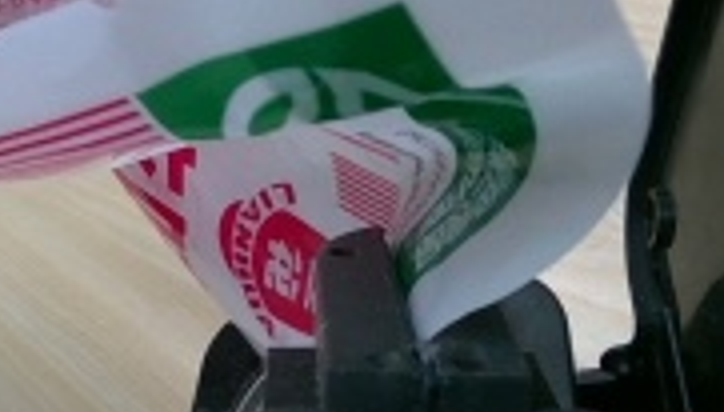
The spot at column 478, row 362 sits 81 mm from the camera.
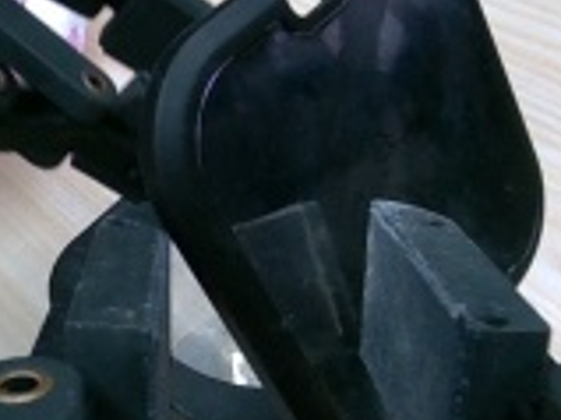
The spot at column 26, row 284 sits 252 mm from the camera.
